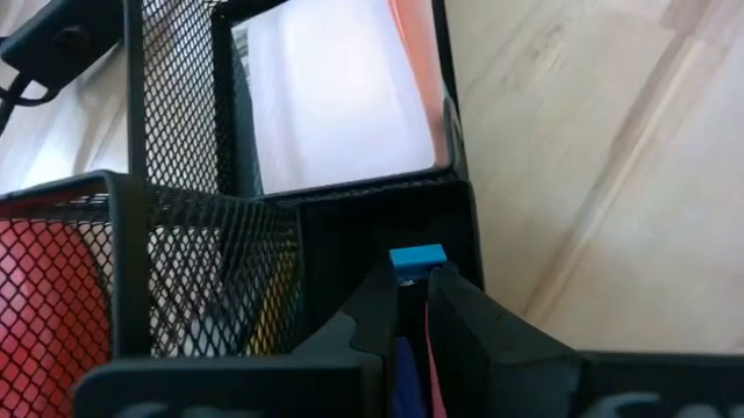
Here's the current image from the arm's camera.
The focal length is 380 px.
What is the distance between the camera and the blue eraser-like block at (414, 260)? around 10.5 centimeters
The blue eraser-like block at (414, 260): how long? around 1.5 centimeters
